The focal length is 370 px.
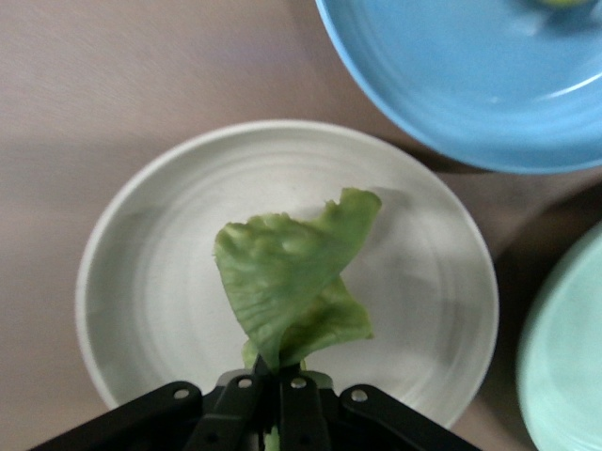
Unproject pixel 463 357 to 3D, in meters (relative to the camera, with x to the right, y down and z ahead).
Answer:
(0.082, 0.066, 0.185)

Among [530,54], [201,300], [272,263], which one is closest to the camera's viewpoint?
[272,263]

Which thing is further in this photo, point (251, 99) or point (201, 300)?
point (201, 300)

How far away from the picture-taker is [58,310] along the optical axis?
0.651 ft

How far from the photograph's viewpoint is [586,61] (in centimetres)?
15.4

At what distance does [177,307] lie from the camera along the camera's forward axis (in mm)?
189

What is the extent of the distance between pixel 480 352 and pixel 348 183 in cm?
10.7

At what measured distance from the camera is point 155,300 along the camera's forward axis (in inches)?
7.34

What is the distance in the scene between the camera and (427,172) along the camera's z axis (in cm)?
15.1

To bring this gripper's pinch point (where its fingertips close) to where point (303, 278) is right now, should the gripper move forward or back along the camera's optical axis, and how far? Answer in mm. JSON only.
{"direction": "back", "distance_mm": 29}

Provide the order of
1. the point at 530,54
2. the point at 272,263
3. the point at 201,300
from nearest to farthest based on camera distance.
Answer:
the point at 272,263, the point at 530,54, the point at 201,300

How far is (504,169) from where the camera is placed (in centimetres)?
14.9

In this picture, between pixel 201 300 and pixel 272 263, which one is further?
pixel 201 300

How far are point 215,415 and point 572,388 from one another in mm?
204

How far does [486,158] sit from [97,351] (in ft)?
0.655

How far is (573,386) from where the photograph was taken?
199 mm

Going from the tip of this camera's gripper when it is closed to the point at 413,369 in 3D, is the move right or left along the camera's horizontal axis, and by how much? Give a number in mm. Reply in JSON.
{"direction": "right", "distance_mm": 70}

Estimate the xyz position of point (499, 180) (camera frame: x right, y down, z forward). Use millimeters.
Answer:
(97, -24, 179)

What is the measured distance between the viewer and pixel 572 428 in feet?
0.666

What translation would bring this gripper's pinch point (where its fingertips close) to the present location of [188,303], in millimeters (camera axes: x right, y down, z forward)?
(-50, -24, 25)

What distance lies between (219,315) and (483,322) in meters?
0.131

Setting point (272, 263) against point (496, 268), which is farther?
point (496, 268)

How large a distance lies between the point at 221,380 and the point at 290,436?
45 millimetres

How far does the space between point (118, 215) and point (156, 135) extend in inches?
1.68

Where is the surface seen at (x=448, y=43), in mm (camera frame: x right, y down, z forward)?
(61, -79, 153)

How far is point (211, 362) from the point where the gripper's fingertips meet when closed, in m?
0.051

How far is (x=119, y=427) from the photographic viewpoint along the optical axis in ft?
0.317
